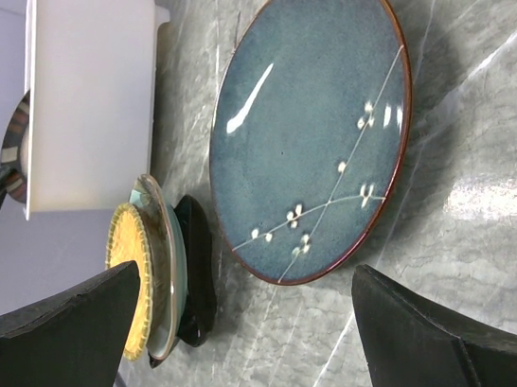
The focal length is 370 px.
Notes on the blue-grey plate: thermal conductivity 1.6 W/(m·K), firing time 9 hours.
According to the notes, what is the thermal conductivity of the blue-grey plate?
The plate's thermal conductivity is 1.6 W/(m·K).

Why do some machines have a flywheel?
A flywheel stores energy as it spins, which helps keep the machine running at a steady speed.

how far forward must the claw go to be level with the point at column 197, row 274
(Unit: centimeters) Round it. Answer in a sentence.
In the gripper's forward direction, the gap from the tips to the point at column 197, row 274 measures 12 cm.

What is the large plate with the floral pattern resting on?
The plate is resting on a grey marbled surface.

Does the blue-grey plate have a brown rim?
Yes, it does.

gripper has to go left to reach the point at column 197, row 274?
yes

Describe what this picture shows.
A blue-grey plate with a brown rim and a pale branch pattern lies on a grey marbled surface between two dark gripper fingers, with a yellow-topped round object and a white box-like object to the left.

